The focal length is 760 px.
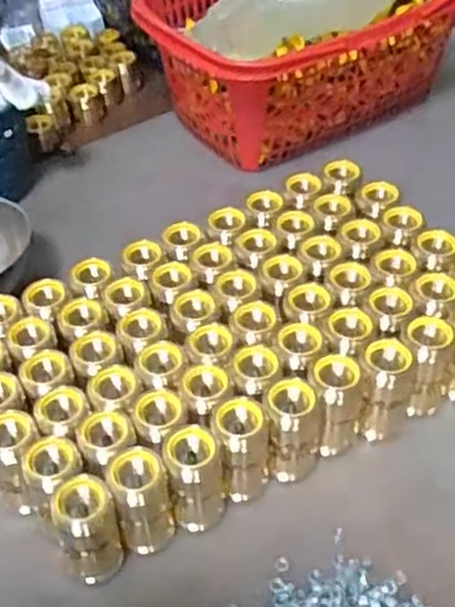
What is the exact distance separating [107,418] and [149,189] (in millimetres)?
307

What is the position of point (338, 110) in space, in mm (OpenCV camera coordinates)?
(92, -163, 659)

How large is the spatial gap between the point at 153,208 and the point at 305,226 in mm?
185

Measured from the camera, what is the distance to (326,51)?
1.966 ft

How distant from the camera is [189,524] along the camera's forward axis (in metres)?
0.43

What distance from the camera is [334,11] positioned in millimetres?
658

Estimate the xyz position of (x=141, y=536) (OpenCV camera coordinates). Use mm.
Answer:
(-47, 128, 411)

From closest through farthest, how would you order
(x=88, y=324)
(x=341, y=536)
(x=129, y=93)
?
(x=341, y=536), (x=88, y=324), (x=129, y=93)

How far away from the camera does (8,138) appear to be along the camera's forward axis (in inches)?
24.50

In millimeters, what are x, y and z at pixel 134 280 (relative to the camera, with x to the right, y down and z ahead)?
(-62, -15, 499)

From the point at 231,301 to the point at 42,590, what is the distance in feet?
0.67

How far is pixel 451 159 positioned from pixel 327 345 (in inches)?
11.77

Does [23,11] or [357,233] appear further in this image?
[23,11]

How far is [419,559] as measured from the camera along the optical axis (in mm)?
413

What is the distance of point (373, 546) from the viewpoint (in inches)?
16.53

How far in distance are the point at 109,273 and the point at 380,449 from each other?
0.673 feet

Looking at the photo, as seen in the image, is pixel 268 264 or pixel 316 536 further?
pixel 268 264

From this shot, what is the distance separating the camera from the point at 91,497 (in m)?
0.38

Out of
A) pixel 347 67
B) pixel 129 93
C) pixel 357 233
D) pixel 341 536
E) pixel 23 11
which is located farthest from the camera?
pixel 23 11

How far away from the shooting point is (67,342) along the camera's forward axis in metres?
0.47

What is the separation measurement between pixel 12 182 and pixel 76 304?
22.3 centimetres

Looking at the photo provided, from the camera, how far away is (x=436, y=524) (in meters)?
0.43

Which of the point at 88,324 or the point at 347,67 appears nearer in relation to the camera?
the point at 88,324
